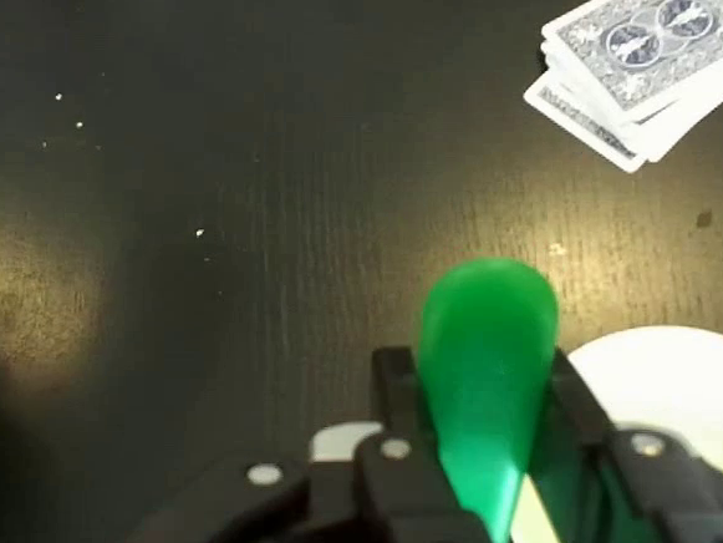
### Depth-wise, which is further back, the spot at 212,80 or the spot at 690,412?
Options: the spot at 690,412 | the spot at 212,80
the spot at 212,80

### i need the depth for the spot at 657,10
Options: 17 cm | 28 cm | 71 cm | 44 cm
44 cm

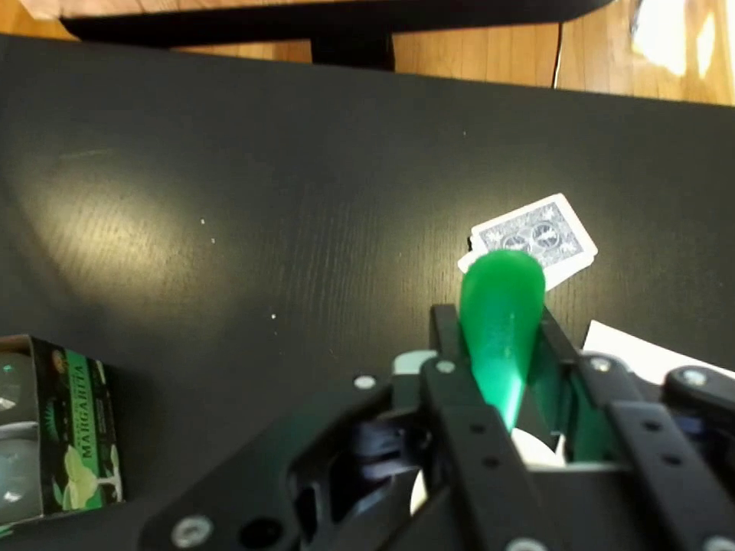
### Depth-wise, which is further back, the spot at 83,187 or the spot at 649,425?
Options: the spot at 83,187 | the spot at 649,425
the spot at 83,187

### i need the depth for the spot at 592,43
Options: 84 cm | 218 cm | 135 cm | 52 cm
135 cm

